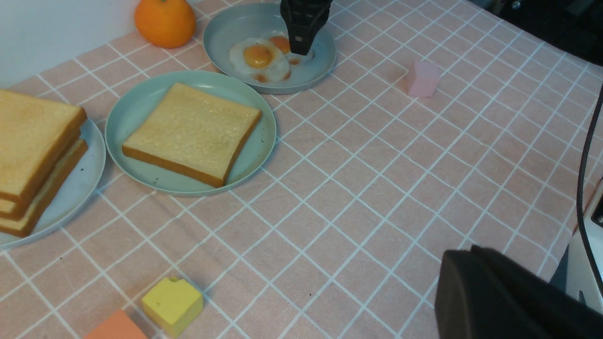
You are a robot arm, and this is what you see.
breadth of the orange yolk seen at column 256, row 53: 3.9 cm
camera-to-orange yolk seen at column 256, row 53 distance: 58.9 cm
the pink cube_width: 4.6 cm
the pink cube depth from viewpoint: 57.6 cm
